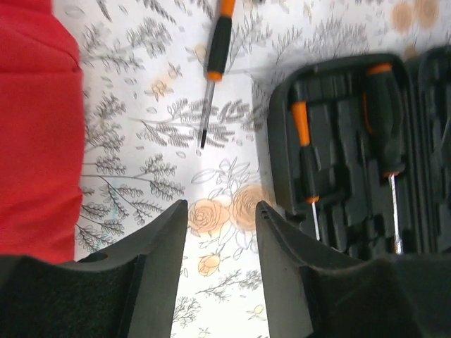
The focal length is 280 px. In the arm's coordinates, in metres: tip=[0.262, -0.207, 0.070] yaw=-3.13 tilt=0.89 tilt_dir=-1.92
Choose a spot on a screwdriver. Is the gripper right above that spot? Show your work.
Screwdriver: pixel (223, 29)
Spot straight below the gripper: (189, 193)
Gap right in the image ≈ 0.022 m
Gap up in the image ≈ 0.118 m
Image right, in the arm's axes = (cos(yaw), sin(yaw)) = (cos(-3.13), sin(-3.13)) = (-1.000, -0.012)
Image up, in the arm's axes = (-sin(yaw), cos(yaw)) = (0.012, -1.000)
Move = gap right × image right + gap up × image up = 0.022 × (-1.000, -0.012) + 0.118 × (0.012, -1.000) = (-0.021, -0.118) m
Target = tip + move = (0.262, -0.207) + (-0.021, -0.118) = (0.241, -0.325) m
Length of the move = √((-0.021)² + (-0.118)²) = 0.120 m
Lined up (within 0.02 m)? 0.120 ≥ 0.02, so no
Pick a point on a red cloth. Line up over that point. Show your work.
Red cloth: pixel (41, 94)
Spot straight below the gripper: (189, 193)
Gap right in the image ≈ -0.086 m
Gap up in the image ≈ 0.059 m
Image right, in the arm's axes = (cos(yaw), sin(yaw)) = (cos(-3.13), sin(-3.13)) = (-1.000, -0.012)
Image up, in the arm's axes = (-sin(yaw), cos(yaw)) = (0.012, -1.000)
Move = gap right × image right + gap up × image up = -0.086 × (-1.000, -0.012) + 0.059 × (0.012, -1.000) = (0.087, -0.058) m
Target = tip + move = (0.262, -0.207) + (0.087, -0.058) = (0.349, -0.265) m
Length of the move = √(0.087² + (-0.058)²) = 0.105 m
Lined up before moving (within 0.02 m)? 0.105 ≥ 0.02, so no
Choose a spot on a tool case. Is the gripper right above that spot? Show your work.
Tool case: pixel (354, 205)
Spot straight below the gripper: (189, 193)
Gap right in the image ≈ 0.139 m
Gap up in the image ≈ -0.016 m
Image right, in the arm's axes = (cos(yaw), sin(yaw)) = (cos(-3.13), sin(-3.13)) = (-1.000, -0.012)
Image up, in the arm's axes = (-sin(yaw), cos(yaw)) = (0.012, -1.000)
Move = gap right × image right + gap up × image up = 0.139 × (-1.000, -0.012) + (-0.016) × (0.012, -1.000) = (-0.139, 0.014) m
Target = tip + move = (0.262, -0.207) + (-0.139, 0.014) = (0.123, -0.193) m
Length of the move = √((-0.139)² + 0.014²) = 0.140 m
Lined up (within 0.02 m)? 0.140 ≥ 0.02, so no
